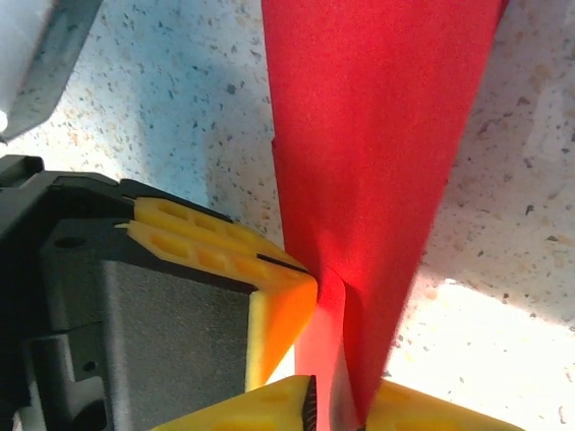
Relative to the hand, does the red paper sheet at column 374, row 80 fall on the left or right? right
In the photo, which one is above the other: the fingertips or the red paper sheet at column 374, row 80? the red paper sheet at column 374, row 80
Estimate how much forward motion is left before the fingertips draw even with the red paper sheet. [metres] around 0.041 meters
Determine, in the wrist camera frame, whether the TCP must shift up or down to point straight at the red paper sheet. up
